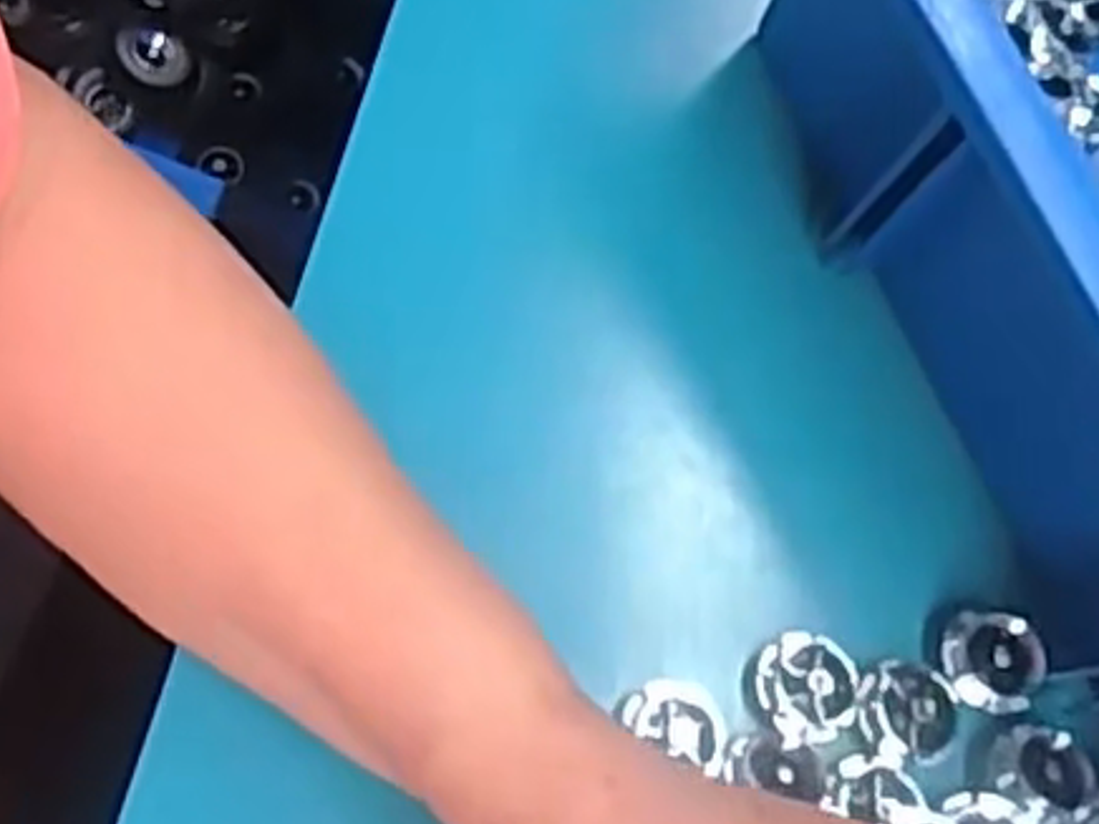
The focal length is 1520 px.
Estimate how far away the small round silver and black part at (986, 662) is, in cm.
37.7
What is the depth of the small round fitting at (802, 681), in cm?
37.5
